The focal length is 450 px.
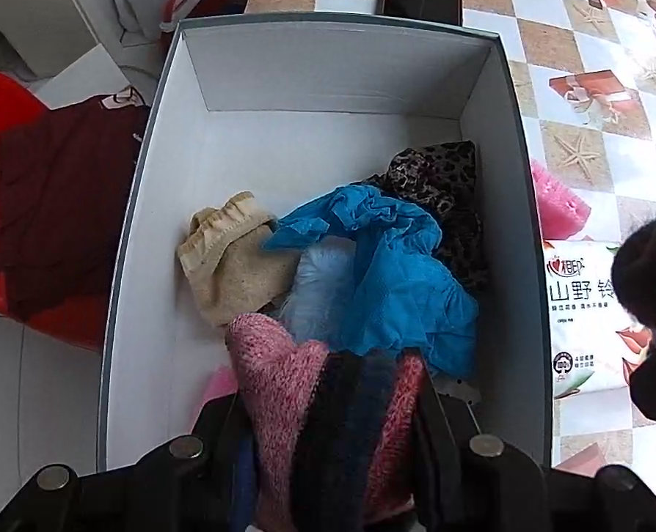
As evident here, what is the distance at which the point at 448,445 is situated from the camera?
0.080 meters

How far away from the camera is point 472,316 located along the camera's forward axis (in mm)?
226

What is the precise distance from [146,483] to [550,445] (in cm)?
17.2

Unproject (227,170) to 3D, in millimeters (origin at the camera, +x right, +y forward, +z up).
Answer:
(-73, 313, 68)

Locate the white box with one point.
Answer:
[337, 64]

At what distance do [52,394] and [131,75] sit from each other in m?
0.780

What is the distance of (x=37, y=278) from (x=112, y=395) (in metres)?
0.477

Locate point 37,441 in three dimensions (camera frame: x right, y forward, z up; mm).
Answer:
(-628, 775, -385)

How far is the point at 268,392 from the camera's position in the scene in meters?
0.086

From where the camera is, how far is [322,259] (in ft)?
0.810

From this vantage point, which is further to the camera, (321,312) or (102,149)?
(102,149)

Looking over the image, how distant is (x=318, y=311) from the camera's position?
23.8 centimetres

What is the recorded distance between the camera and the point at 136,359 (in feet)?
0.701

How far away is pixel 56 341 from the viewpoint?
2.694ft

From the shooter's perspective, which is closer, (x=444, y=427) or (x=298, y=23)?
(x=444, y=427)

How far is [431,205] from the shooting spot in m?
0.261

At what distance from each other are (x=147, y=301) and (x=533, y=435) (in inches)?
8.16

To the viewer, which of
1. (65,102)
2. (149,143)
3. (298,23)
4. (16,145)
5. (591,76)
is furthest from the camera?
(65,102)
